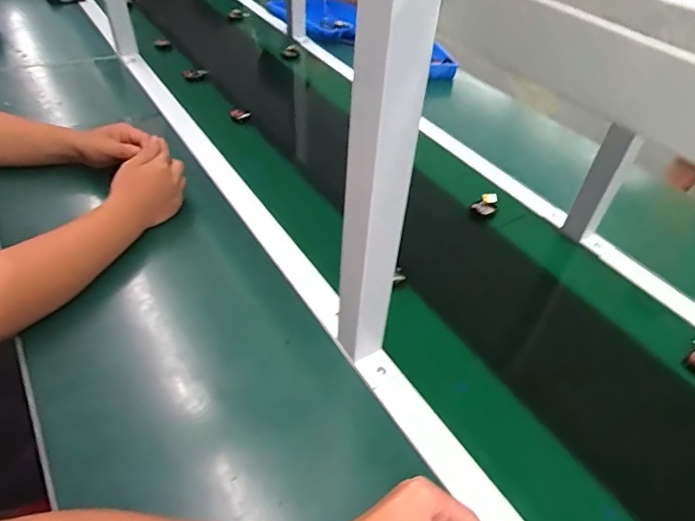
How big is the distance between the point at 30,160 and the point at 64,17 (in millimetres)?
812

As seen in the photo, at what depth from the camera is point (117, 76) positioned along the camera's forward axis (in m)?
1.074

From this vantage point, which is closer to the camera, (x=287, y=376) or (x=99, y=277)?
(x=287, y=376)

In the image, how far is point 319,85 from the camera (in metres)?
1.227

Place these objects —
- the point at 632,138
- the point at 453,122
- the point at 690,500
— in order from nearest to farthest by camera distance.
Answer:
the point at 632,138, the point at 690,500, the point at 453,122

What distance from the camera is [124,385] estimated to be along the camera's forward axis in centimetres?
52.7

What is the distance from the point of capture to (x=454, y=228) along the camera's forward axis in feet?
2.540

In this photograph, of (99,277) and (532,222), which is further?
(532,222)

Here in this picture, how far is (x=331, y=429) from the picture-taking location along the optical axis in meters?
0.522

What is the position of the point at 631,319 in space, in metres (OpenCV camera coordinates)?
(0.475, 0.099, 0.727)

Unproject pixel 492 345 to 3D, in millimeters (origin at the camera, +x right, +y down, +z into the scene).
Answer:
(296, 172, 909)

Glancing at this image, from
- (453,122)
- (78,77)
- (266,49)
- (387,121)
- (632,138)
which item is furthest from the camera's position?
(266,49)

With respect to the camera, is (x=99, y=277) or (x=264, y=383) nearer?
(x=264, y=383)

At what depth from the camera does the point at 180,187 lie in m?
0.698

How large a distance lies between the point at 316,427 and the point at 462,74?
1.018 meters

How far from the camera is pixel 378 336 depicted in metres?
0.533

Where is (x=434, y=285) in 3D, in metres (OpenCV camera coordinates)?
(0.168, 0.048, 0.864)

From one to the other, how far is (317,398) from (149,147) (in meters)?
0.429

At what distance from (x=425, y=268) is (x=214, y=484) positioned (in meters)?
0.496

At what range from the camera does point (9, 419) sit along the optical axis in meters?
0.646

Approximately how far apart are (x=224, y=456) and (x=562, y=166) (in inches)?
39.40

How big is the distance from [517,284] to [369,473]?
482 millimetres

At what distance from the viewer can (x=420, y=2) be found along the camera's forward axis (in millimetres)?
287
